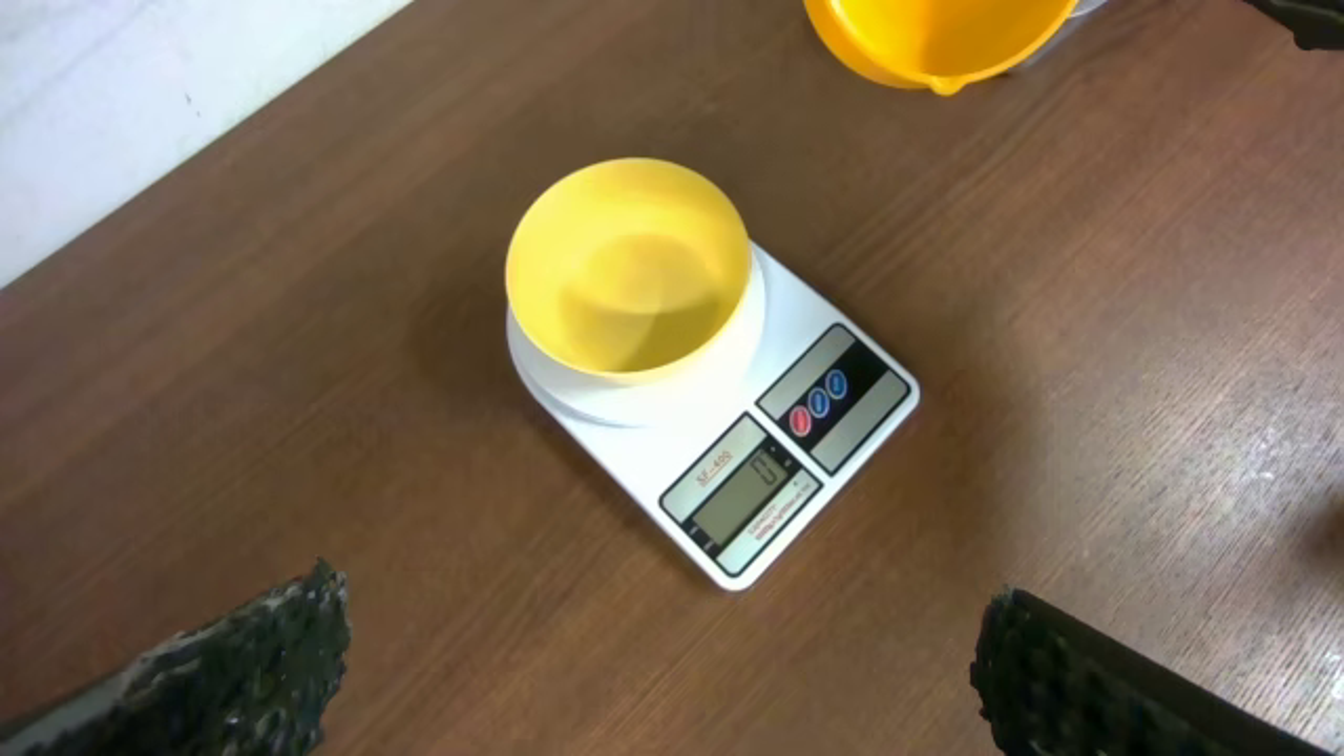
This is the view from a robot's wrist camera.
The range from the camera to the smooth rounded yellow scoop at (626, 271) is 376 millimetres.
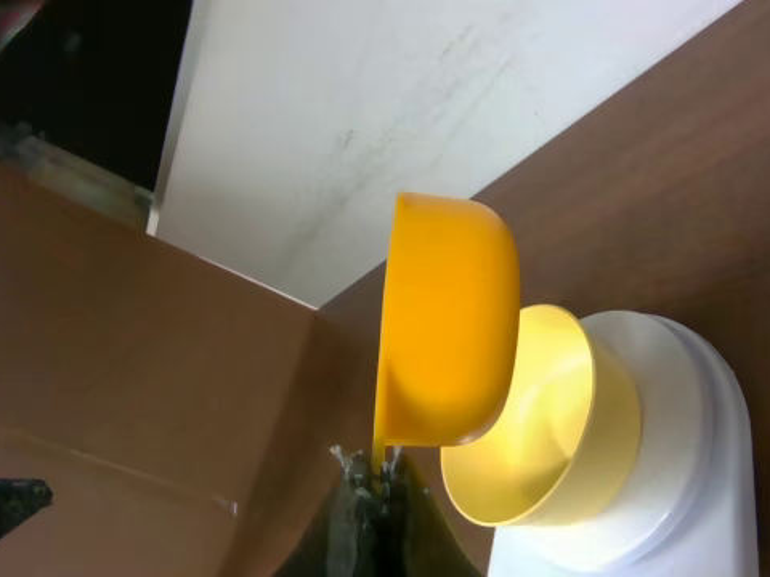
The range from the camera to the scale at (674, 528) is 228 millimetres.
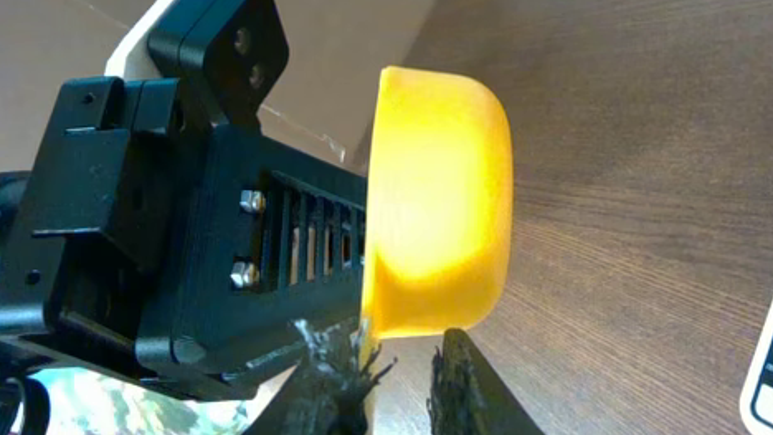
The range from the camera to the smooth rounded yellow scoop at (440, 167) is 115 millimetres.
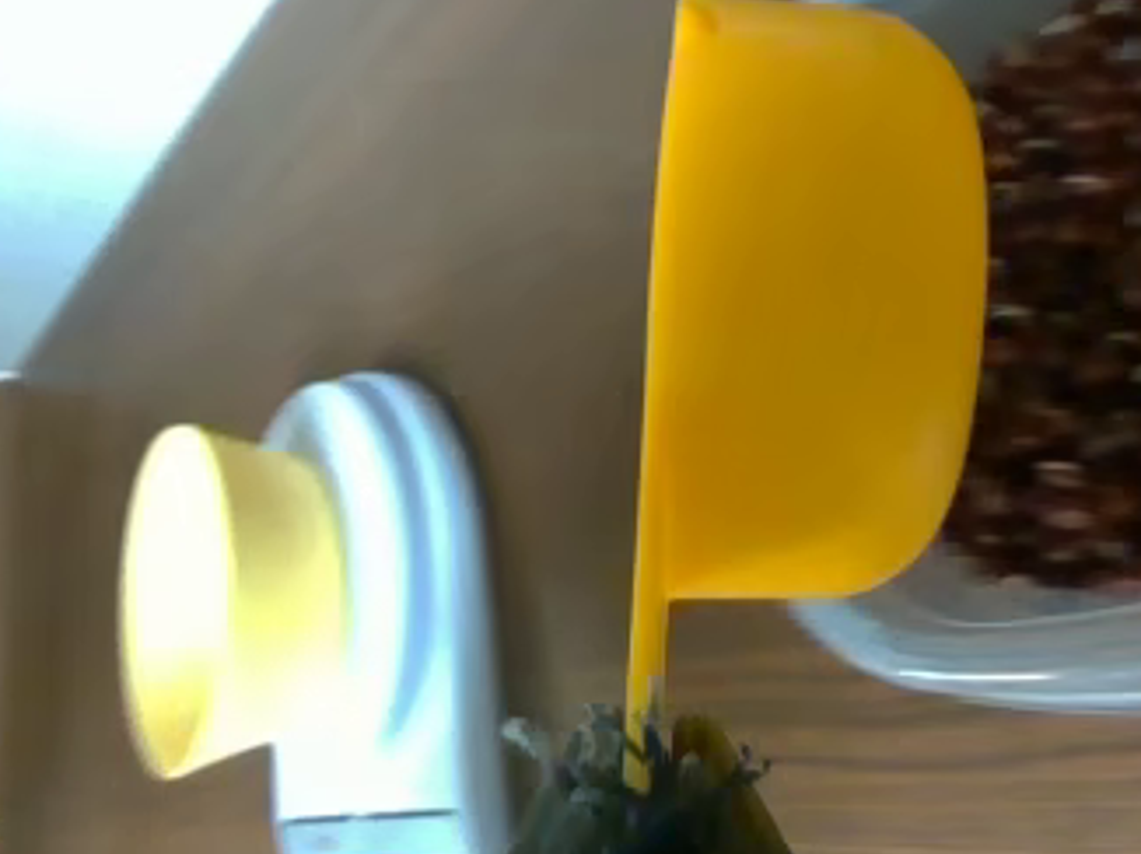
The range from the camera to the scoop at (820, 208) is 103 millimetres.
